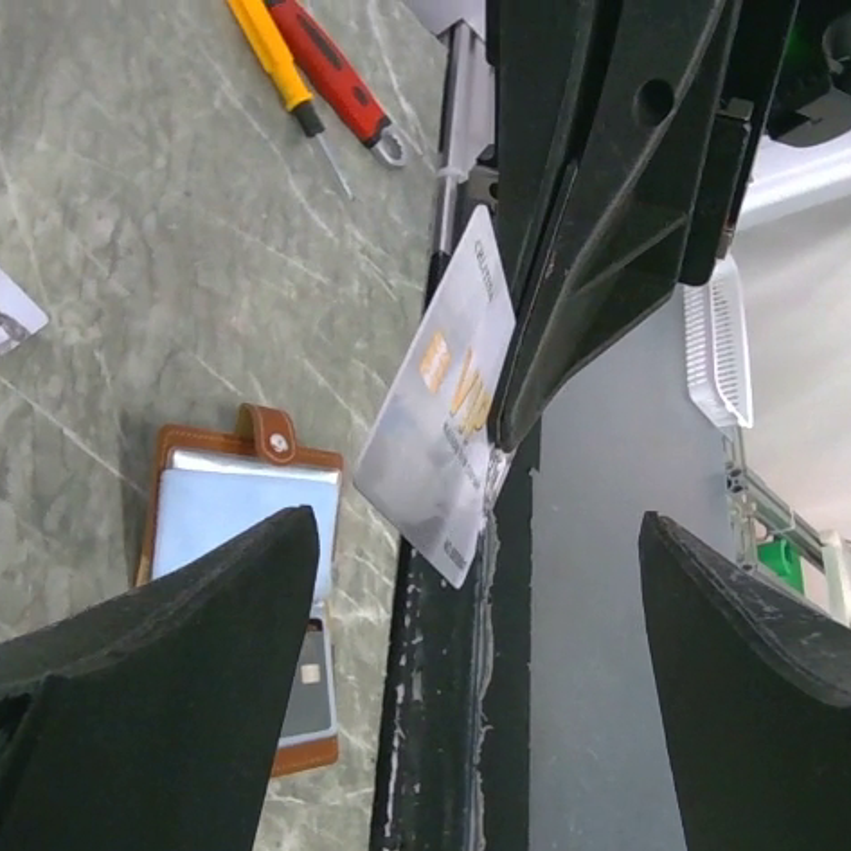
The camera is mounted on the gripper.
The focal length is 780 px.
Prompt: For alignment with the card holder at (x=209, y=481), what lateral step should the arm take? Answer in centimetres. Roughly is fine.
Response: Roughly 13 cm to the left.

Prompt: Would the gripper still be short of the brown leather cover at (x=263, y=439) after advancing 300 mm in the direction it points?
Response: No.

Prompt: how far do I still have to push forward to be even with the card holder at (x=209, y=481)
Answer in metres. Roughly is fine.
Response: 0.12 m or so.

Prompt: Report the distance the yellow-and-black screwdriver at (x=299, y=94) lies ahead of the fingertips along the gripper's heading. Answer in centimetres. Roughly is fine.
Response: Roughly 39 cm ahead of the tips.

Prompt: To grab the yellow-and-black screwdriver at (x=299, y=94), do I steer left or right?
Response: Looks like left.

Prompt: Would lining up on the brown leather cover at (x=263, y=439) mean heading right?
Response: No.

